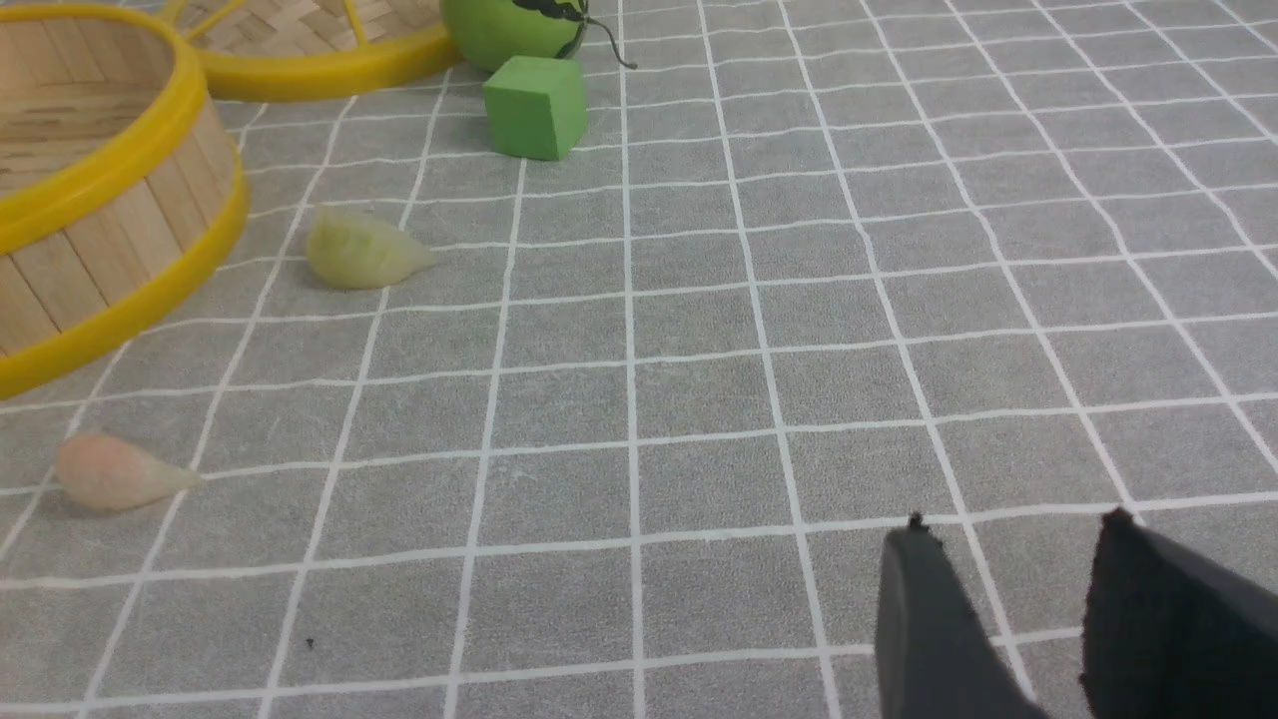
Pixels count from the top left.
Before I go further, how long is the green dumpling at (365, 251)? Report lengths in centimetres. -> 4.9 cm.
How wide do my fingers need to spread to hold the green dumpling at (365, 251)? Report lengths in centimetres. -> 2.8 cm.
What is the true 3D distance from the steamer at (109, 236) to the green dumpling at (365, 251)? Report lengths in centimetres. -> 8.9 cm.
